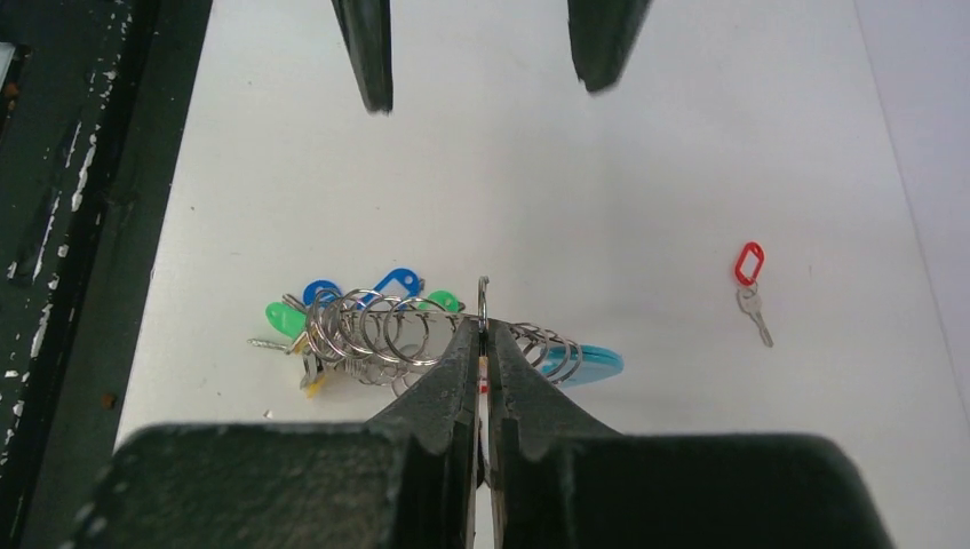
How far is the key @ (749, 300) beyond where the jaws currently end, along the gripper axis? Tell me briefly. Answer: About 16.5 cm along the axis.
After going 15 cm forward, am I still short of the red tag @ (749, 263)? Reply YES or NO. Answer: YES.
How big is the sideways gap from the hand to the red tag @ (749, 263), and which way? Tell me briefly. Answer: My estimate is 23.3 cm right.
